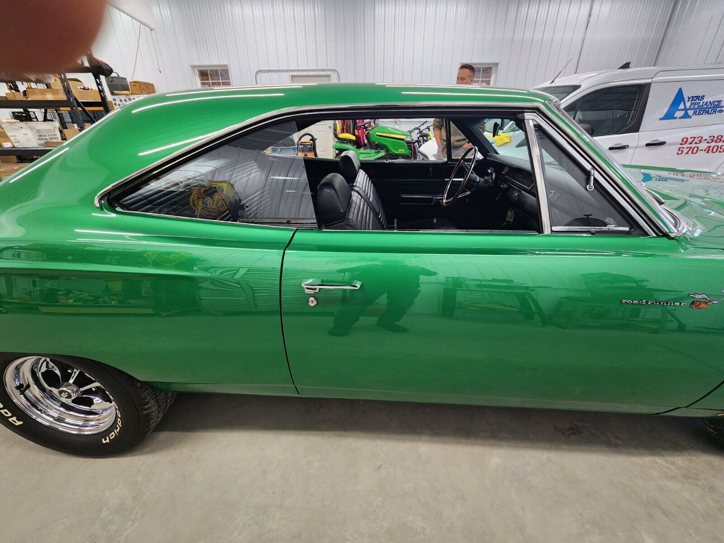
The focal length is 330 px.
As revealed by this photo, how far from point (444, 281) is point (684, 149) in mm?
4618

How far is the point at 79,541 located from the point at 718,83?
6.24m

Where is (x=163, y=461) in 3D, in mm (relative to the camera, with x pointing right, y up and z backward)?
(-883, -845, -1447)

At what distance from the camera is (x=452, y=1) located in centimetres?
750

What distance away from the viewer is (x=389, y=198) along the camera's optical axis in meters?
2.43

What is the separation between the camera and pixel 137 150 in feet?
3.70

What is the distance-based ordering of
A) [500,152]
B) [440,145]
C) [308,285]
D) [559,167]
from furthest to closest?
[440,145] → [500,152] → [559,167] → [308,285]

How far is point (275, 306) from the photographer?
1103mm

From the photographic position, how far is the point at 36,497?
1.30 meters

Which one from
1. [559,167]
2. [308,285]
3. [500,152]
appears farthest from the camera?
[500,152]

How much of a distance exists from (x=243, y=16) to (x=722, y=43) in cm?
1057

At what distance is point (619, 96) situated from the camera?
3.76 meters

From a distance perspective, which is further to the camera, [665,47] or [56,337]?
[665,47]

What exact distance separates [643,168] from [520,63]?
7.66m

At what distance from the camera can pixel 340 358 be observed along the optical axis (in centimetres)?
119

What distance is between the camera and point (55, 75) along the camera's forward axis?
0.63 meters

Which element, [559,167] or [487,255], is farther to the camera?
[559,167]

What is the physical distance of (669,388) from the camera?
46.7 inches

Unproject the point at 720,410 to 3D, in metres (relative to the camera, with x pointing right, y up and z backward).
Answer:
(1.37, -0.53, -1.25)

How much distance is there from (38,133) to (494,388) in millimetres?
5619

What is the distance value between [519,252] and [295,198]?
3.49ft

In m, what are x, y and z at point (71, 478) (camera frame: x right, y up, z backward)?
(-1.23, -0.88, -1.38)

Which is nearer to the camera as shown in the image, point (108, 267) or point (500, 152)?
point (108, 267)
